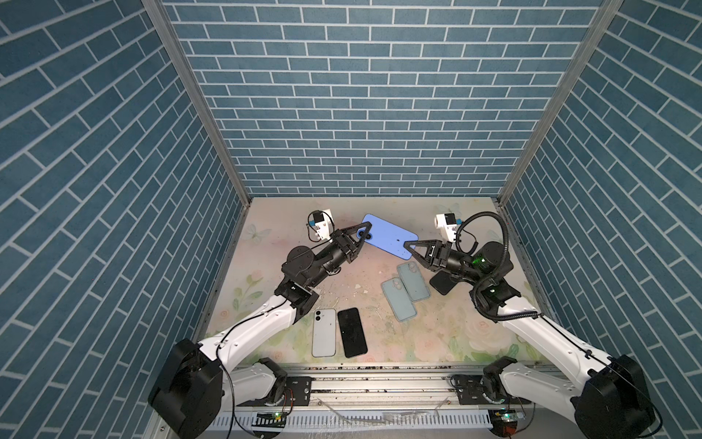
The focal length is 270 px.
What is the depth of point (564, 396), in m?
0.491
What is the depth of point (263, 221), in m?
1.165
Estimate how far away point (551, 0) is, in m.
0.719
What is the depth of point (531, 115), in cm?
96.3
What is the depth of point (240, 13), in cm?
73.5
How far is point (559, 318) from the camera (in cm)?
92.8
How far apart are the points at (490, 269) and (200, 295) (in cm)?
92.6
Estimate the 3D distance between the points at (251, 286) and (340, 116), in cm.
68.6
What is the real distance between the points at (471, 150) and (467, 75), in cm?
29.5
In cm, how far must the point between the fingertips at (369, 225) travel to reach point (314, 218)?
14.0
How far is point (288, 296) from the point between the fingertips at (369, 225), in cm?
25.5
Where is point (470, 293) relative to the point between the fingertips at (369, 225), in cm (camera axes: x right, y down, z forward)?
22.5, 15.5, -7.1
